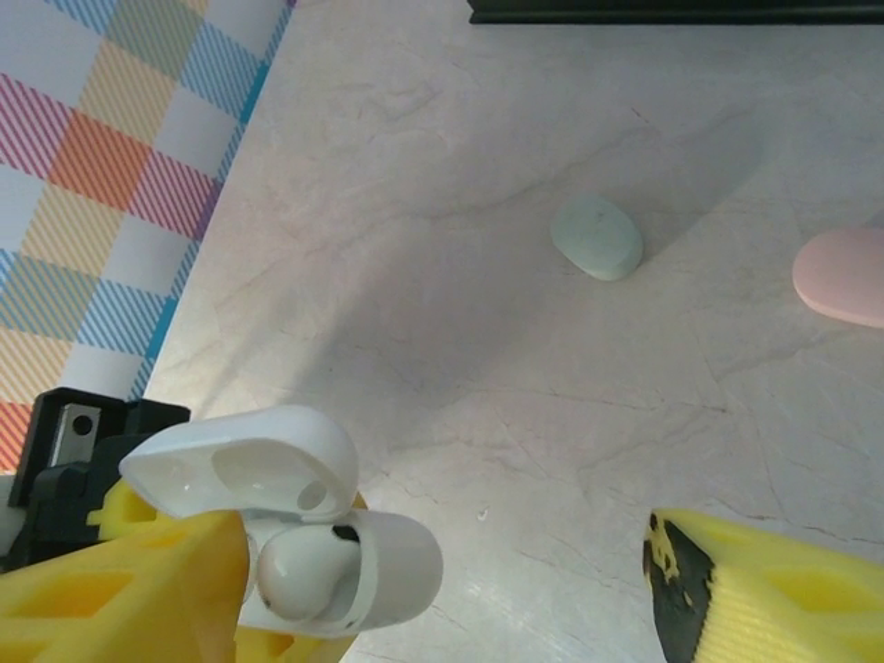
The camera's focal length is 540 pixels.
Operator: The pink case at x=843, y=278 — depth, in centimetres? Reply in plain English.
Robot: The camera depth at the pink case at x=843, y=278 is 24.4 centimetres.
Operator: Grasp planning: width of the mint green case at x=596, y=239, in centimetres? Reply in plain English.
Robot: In reality, the mint green case at x=596, y=239 is 4.2 centimetres wide.
Operator: real length of the mint green case at x=596, y=239, in centimetres? Reply in plain English.
Robot: A ruler laid along the mint green case at x=596, y=239 would read about 5.9 centimetres.
